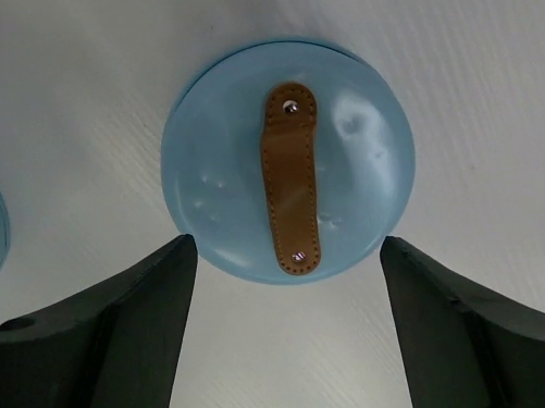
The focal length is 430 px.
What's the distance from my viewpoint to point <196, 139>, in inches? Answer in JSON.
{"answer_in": 6.3}
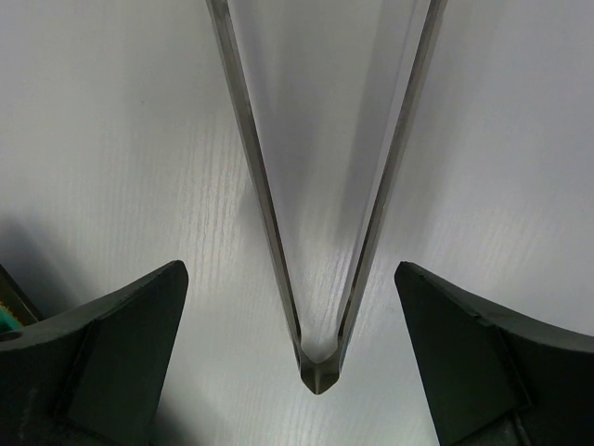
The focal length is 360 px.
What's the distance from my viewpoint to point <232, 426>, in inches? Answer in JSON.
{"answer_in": 9.3}
